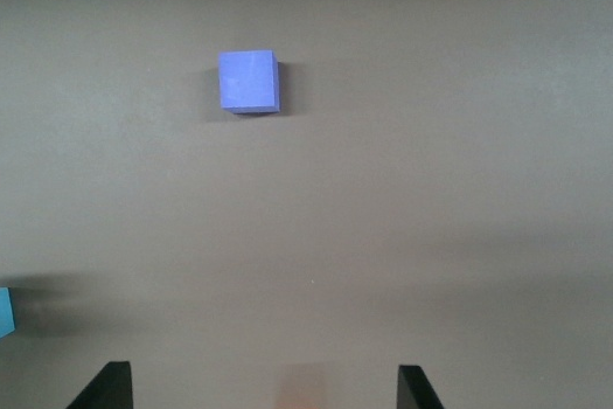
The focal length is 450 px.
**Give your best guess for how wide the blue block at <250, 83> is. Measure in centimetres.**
6.5

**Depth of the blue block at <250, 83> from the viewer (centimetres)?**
49.4

